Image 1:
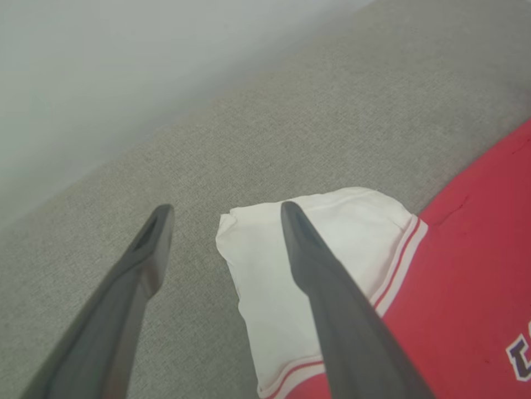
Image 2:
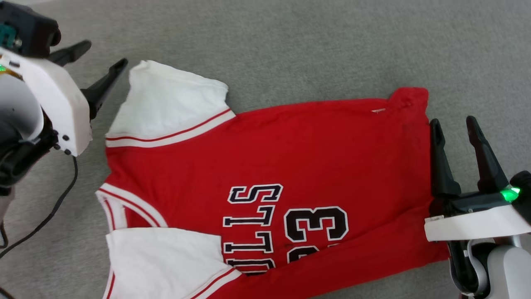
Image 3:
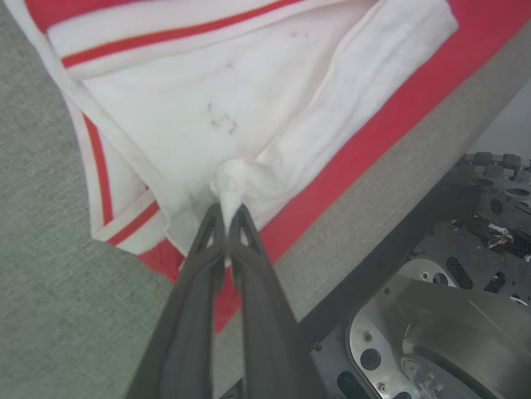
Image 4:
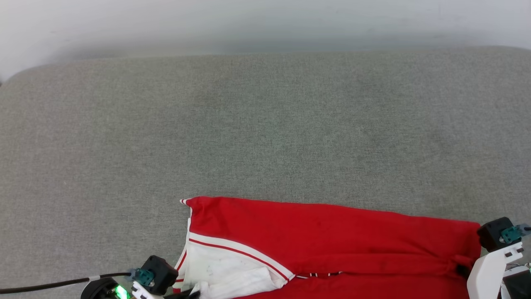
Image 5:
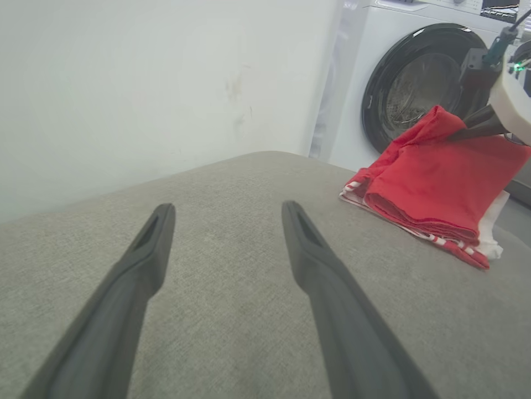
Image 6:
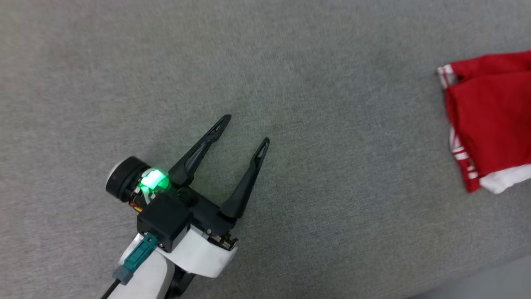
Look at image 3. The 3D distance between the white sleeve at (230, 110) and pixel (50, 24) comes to 75 mm.
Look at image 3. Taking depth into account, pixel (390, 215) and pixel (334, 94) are 82 mm apart.
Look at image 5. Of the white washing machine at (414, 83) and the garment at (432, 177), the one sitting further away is the white washing machine.
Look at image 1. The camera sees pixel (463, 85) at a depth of 308 mm.
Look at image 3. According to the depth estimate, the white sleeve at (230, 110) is 112 mm from the camera.
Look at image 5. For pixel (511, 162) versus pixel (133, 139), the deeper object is pixel (133, 139).
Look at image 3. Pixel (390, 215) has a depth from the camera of 162 mm.
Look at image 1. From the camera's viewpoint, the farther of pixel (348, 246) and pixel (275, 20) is pixel (275, 20).
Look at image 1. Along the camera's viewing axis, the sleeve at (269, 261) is 212 mm out.
